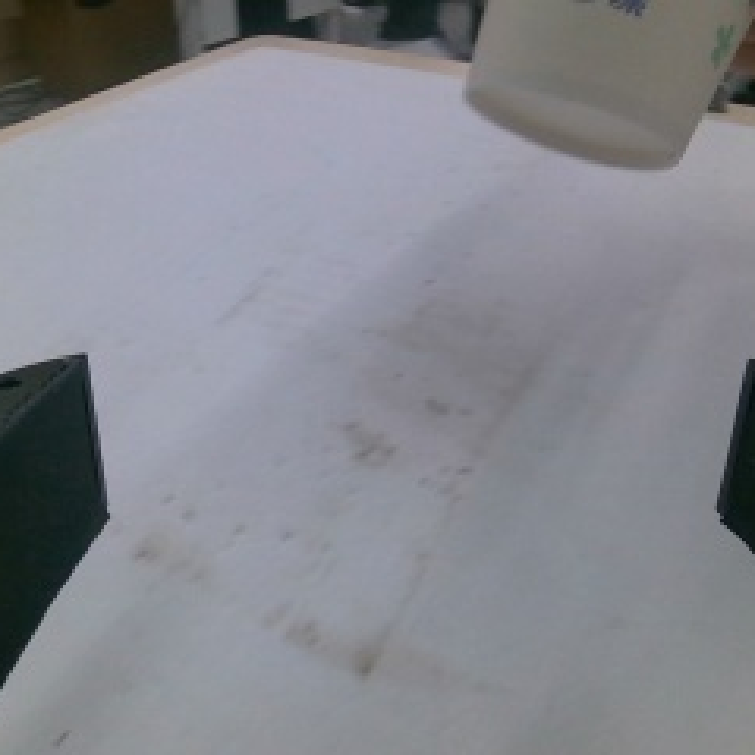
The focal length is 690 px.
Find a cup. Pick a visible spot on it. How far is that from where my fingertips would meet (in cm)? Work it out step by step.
Where the fingertips would meet: pixel (407, 422), depth: about 11.4 cm
Cup: pixel (596, 70), depth: about 14.1 cm
Ahead = object depth - fingertip depth = 14.1 - 11.4 = 2.7 cm
Right of the fingertips: about 4.2 cm
Down from the fingertips: about -7.1 cm
Straight-line distance = sqrt(ahead^2 + right^2 + down^2) = sqrt(2.7^2 + 4.2^2 + (-7.1)^2) = 8.7 cm
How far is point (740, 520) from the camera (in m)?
0.09
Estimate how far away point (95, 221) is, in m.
0.35
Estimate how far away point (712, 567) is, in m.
0.19
